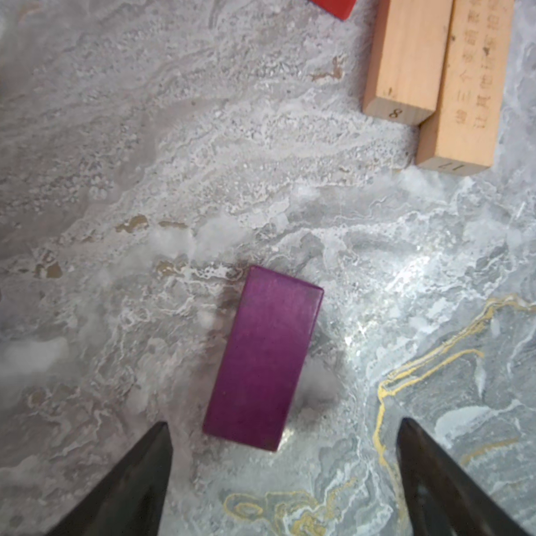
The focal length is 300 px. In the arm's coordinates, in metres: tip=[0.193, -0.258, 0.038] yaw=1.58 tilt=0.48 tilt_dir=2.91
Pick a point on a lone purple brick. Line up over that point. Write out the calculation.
Lone purple brick: pixel (263, 357)
Going straight down, the gripper lands at: (281, 411)
Gap right in the picture ≈ -0.007 m
Gap up in the picture ≈ 0.018 m
Picture right, in the arm's axes = (cos(yaw), sin(yaw)) = (cos(1.58), sin(1.58)) = (-0.009, 1.000)
Picture up, in the arm's axes = (-sin(yaw), cos(yaw)) = (-1.000, -0.009)
Move = gap right × picture right + gap up × picture up = -0.007 × (-0.009, 1.000) + 0.018 × (-1.000, -0.009) = (-0.018, -0.007) m
Goal = tip + move = (0.193, -0.258) + (-0.018, -0.007) = (0.175, -0.265) m
Length of the move = √((-0.018)² + (-0.007)²) = 0.019 m
Lined up already (within 0.02 m)? 0.019 < 0.02, so yes
